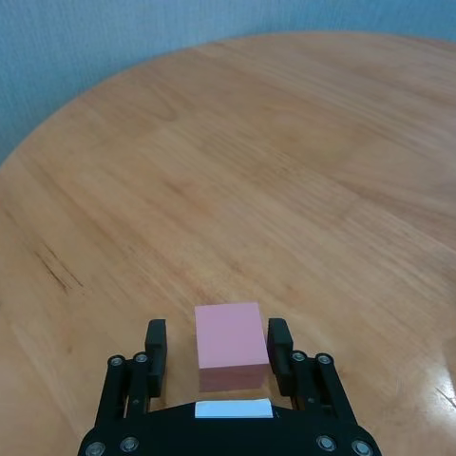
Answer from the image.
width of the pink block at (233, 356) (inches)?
Just about 1.2 in.
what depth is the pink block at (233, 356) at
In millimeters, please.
It's roughly 158 mm from the lens.
